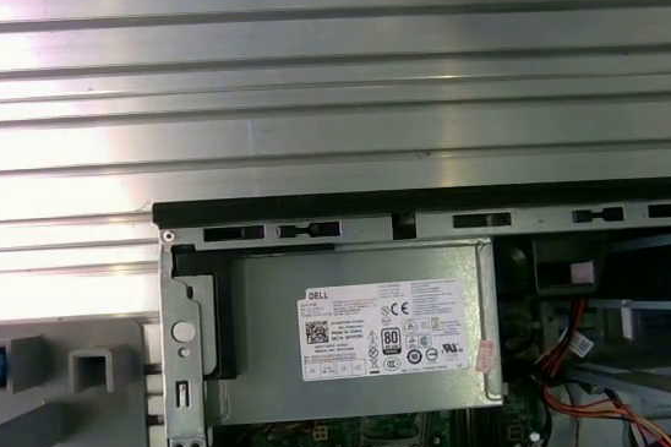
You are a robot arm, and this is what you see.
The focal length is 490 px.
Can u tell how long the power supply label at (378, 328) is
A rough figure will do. 8 centimeters
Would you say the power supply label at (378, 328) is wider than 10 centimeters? no
